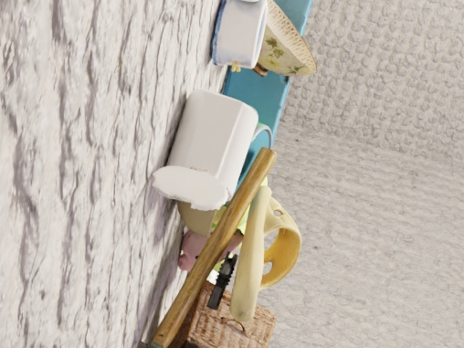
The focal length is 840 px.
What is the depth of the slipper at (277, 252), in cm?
110.1
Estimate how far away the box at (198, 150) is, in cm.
81.6
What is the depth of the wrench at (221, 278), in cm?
111.2
